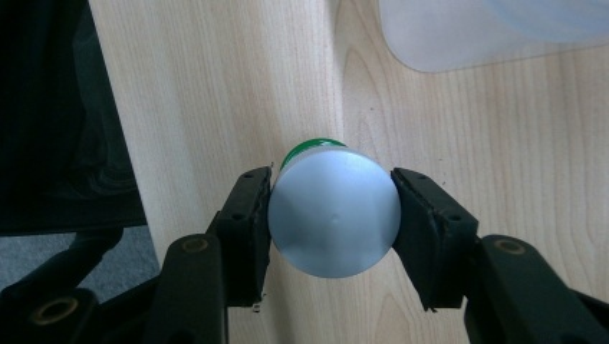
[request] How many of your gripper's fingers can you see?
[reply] Two fingers.
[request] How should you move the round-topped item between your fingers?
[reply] Keep it upright with a steady, gentle grip in case its top is loose.
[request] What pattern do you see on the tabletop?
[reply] It has a pale wood grain pattern.
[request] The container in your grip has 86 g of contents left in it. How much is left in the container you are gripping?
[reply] 86 g.
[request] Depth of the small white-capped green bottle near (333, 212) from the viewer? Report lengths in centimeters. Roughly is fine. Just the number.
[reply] 9
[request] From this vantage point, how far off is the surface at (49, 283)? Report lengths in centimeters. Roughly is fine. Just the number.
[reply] 35
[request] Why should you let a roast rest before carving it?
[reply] Resting helps the meat hold on to its juices when it is cut.
